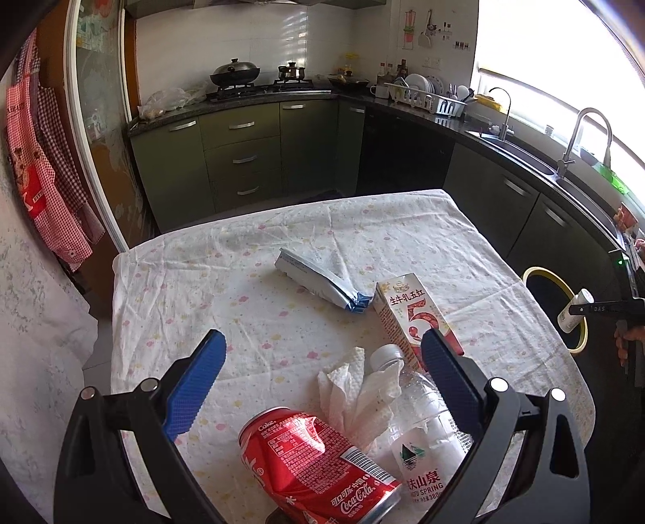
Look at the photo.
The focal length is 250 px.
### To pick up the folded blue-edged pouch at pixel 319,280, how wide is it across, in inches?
Maybe 1.2 in.

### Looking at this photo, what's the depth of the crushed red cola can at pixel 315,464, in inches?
Looks like 4.7 in.

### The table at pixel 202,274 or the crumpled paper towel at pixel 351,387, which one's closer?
The crumpled paper towel is in front.

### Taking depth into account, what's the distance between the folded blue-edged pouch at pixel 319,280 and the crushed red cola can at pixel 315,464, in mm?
Straight line: 194 mm.

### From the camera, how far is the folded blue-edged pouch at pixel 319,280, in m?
0.281 m, roughly.

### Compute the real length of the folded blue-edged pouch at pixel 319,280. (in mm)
close to 123 mm

